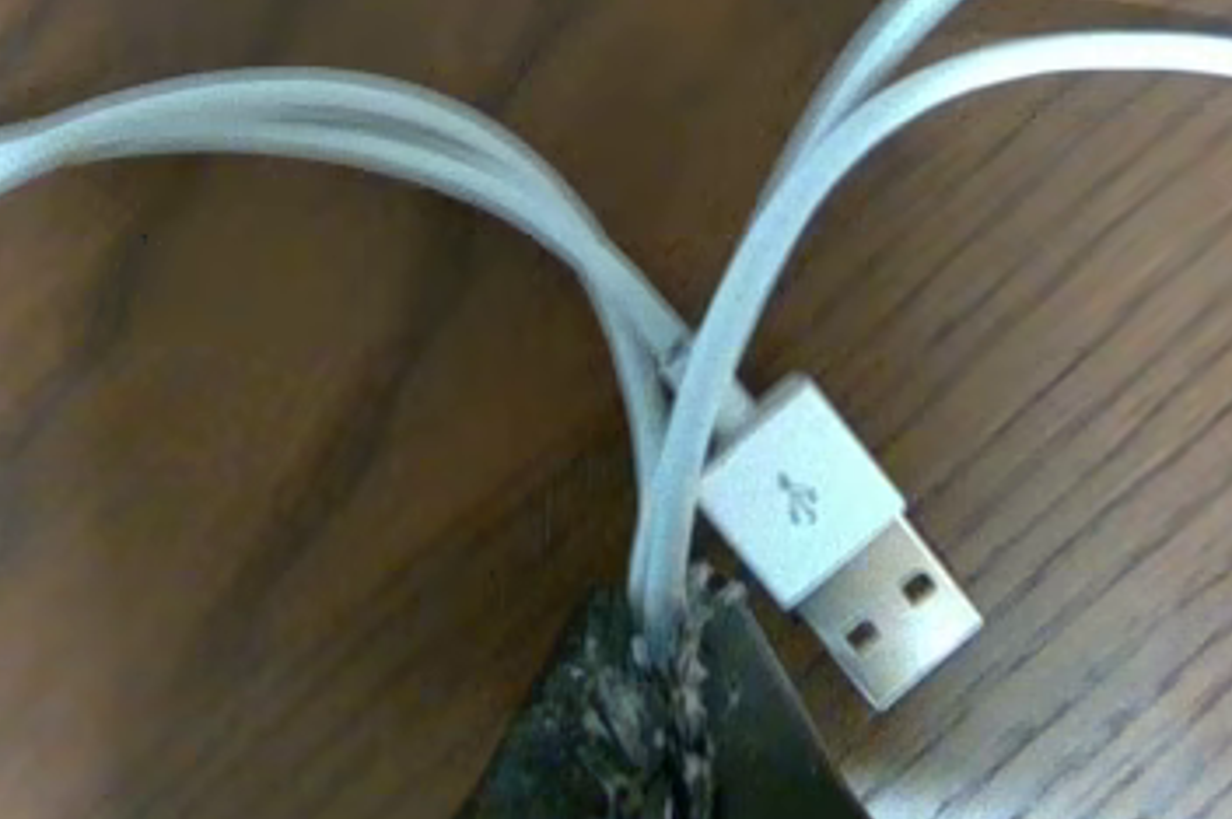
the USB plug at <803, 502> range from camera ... 9.4 cm.
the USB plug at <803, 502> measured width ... 1.3 cm.
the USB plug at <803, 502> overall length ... 2.6 cm.
